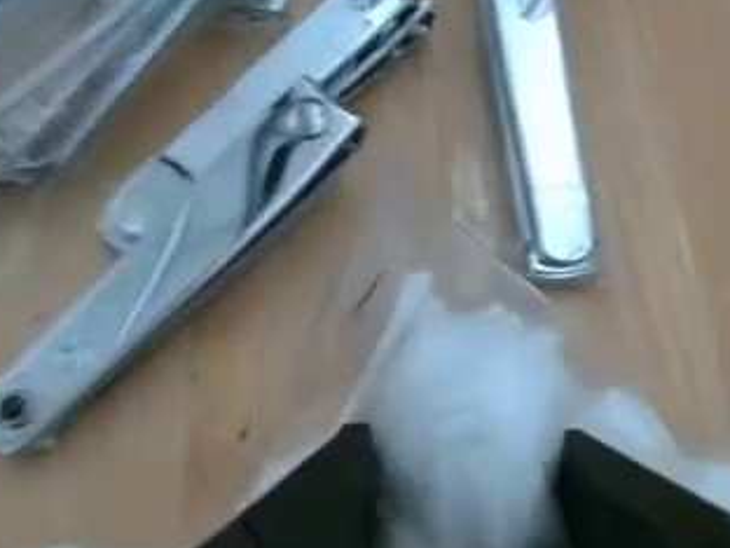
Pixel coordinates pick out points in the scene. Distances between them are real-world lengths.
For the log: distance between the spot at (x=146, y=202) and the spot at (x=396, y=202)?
4.2 centimetres
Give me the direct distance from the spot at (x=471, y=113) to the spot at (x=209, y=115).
4.8 centimetres
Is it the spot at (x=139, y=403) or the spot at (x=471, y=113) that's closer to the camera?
the spot at (x=139, y=403)
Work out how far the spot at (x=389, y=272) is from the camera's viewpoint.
12.8 centimetres
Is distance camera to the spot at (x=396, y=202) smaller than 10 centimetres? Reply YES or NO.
NO
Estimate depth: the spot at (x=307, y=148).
13.1 centimetres
